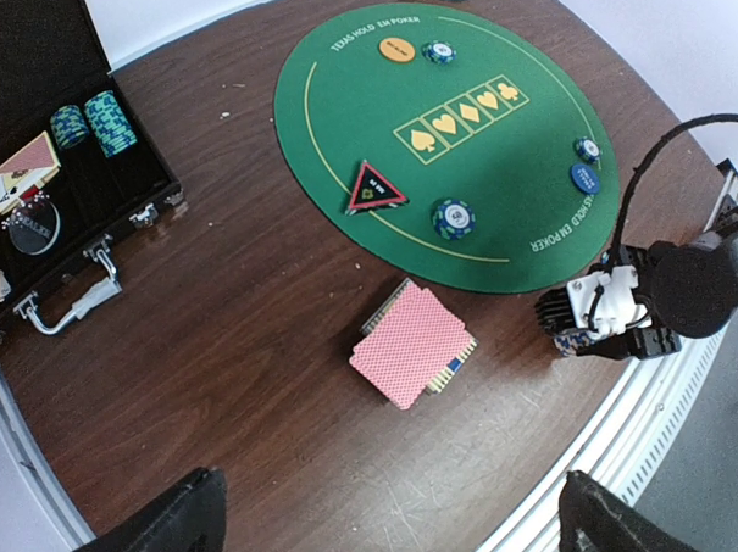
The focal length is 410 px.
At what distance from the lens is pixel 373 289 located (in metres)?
0.393

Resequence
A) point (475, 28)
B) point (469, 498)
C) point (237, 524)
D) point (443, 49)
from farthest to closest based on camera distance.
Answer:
point (475, 28) > point (443, 49) > point (469, 498) > point (237, 524)

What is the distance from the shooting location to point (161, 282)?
358mm

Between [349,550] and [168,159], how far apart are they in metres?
0.431

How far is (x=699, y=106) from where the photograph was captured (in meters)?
0.608

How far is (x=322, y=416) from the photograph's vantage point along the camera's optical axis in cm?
34.6

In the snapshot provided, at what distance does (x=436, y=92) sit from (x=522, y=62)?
0.631 ft

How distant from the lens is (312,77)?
46.7 cm

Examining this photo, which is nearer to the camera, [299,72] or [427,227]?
[427,227]

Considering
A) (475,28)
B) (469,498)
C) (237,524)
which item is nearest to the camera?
(237,524)

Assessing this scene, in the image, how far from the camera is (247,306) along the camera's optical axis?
1.202 feet

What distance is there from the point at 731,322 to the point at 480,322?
474mm

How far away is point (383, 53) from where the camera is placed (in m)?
0.500

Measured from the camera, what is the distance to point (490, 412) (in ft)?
1.221

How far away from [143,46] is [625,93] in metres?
0.798

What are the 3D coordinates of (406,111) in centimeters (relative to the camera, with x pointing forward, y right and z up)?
(47.2, 4.5, 20.1)

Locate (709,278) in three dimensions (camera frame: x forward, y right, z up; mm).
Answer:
(180, 195, 0)

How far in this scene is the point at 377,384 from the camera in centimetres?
33.1

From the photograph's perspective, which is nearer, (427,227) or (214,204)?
(214,204)

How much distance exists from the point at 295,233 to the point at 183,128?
18.9cm

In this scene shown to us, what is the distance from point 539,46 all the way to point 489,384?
57.2 centimetres

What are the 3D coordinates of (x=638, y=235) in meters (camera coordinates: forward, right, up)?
(0.487, 0.376, 0.059)

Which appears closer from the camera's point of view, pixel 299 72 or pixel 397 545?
pixel 397 545
